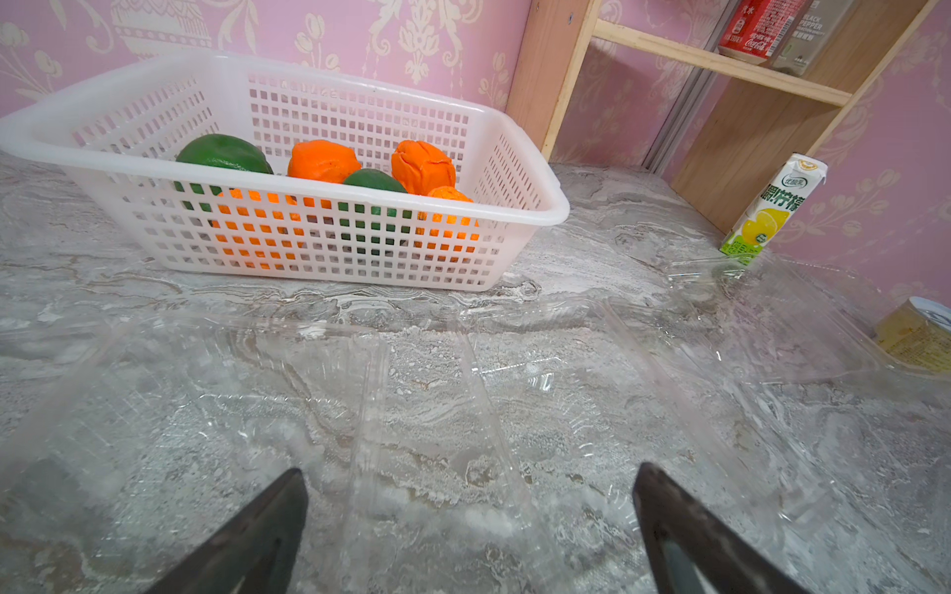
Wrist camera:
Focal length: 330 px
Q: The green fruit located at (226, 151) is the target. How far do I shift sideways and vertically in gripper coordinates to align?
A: 7.8 inches to the left, 2.4 inches up
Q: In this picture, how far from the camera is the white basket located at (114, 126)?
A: approx. 9.3 inches
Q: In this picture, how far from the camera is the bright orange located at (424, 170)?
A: approx. 14.4 inches
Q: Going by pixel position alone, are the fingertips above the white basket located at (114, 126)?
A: no
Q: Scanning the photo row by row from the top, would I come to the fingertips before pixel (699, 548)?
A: yes
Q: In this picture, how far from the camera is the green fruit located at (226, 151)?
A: approx. 10.6 inches
